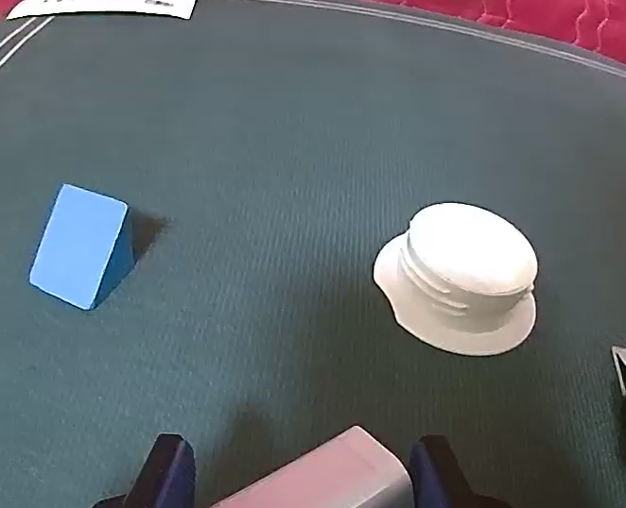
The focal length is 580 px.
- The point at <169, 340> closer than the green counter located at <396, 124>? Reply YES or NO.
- YES
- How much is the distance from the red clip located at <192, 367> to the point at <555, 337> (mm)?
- I can't spot any red clip.
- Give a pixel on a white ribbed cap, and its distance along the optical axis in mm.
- <460, 280>, 189 millimeters
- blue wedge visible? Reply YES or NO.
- YES
